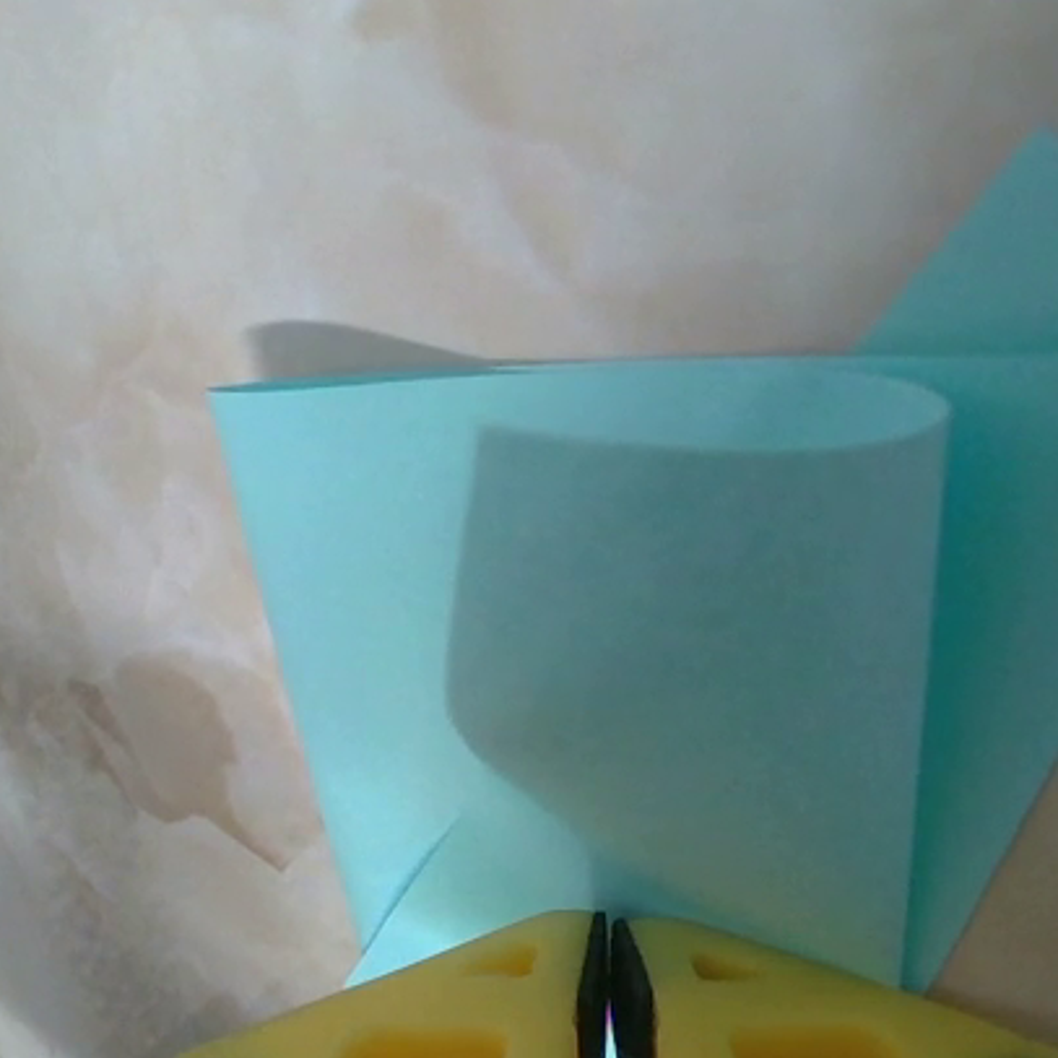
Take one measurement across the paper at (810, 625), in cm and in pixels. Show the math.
Real size: about 4.7 cm
Endpoints: (728, 360), (922, 983)
Apparent size = sqrt((922 - 728)^2 + (983 - 360)^2) = 653 px
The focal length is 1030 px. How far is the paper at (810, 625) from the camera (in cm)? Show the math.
Distance = focal length * real size / apparent size = 1030 * 4.7 / 653 = 7.4 cm
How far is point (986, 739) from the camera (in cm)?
6.5
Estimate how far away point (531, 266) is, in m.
0.073
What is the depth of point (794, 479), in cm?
6.6
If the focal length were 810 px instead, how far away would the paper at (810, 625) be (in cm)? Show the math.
Distance = focal length * real size / apparent size = 810 * 4.7 / 653 = 5.8 cm
